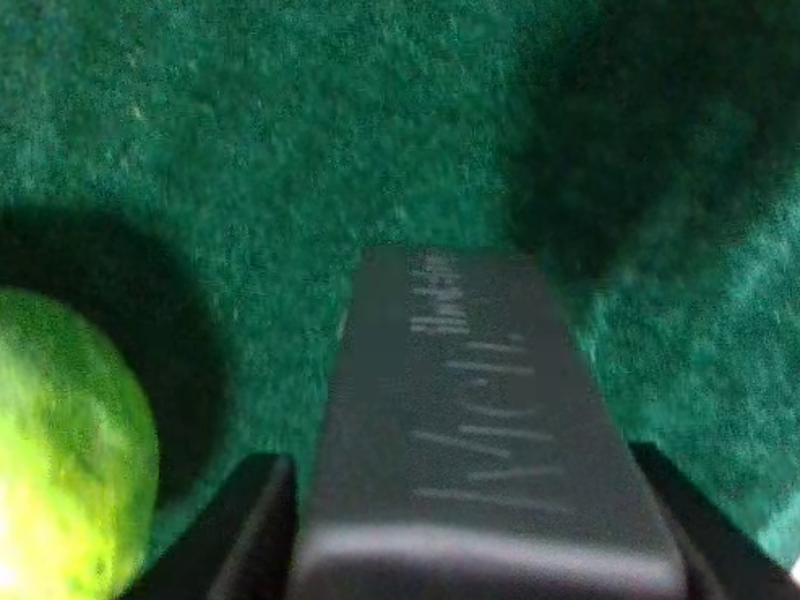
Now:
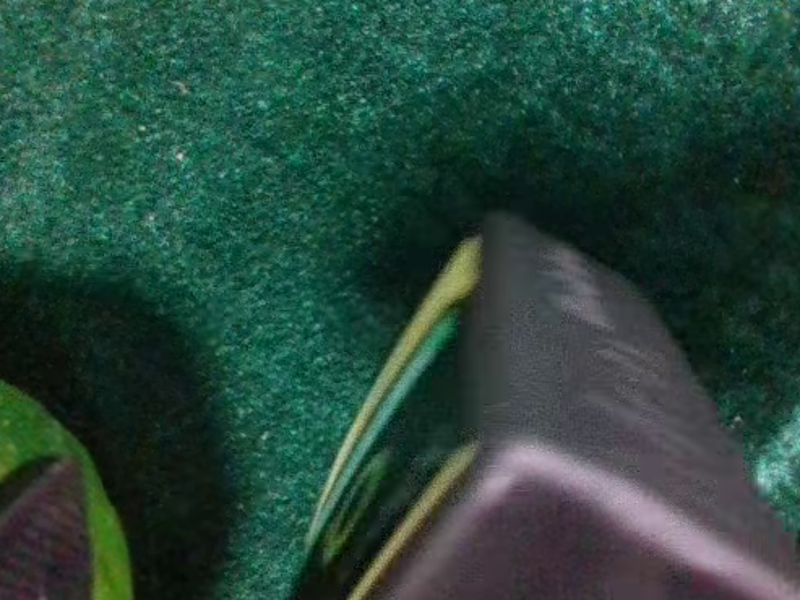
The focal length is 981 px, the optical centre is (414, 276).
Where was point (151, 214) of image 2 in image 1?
[125, 159]
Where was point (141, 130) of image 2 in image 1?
[107, 97]
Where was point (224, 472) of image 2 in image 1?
[210, 340]
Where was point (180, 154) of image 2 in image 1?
[138, 111]
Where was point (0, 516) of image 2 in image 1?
on the gripper
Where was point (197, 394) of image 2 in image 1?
[181, 287]
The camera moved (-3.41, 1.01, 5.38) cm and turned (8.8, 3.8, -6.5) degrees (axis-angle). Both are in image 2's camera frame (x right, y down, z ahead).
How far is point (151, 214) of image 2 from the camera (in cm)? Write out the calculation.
In image 1: (125, 159)
Lens distortion: small
With the camera's turn undone = (125, 159) rotated by (-8.8, -3.8, 6.5) degrees = (63, 273)
Shift in x = 63 - 151 = -88 px
Pixels from centre = 63 - 414 = -351 px
Depth = (focal length * move right - pixels from centre * move ahead) / shift = (981 * (-3.41) - (-351) * 5.38) / (-88) = (-3345.21 - (-1888.38)) / (-88) = -1456.83 / (-88) = 16.6 cm
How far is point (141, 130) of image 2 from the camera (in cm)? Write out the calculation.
In image 1: (107, 97)
Lens distortion: small
With the camera's turn undone = (107, 97) rotated by (-8.8, -3.8, 6.5) degrees = (55, 210)
Shift in x = 55 - 141 = -86 px
Pixels from centre = 55 - 414 = -359 px
Depth = (focal length * move right - pixels from centre * move ahead) / shift = (981 * (-3.41) - (-359) * 5.38) / (-86) = (-3345.21 - (-1931.42)) / (-86) = -1413.79 / (-86) = 16.4 cm
